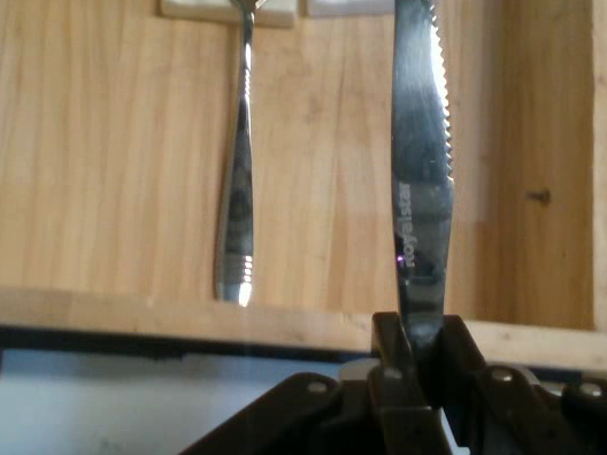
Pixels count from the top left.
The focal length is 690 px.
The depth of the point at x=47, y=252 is 36 cm.
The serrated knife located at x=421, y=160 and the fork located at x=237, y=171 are 21 cm apart.
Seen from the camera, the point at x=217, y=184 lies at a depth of 38 cm.
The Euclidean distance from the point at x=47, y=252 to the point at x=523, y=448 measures 31 cm.
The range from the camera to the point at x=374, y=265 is 38 cm.
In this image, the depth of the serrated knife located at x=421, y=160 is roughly 17 cm.
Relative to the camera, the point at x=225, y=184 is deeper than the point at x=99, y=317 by 10 cm.
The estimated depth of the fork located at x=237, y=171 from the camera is 37 cm.
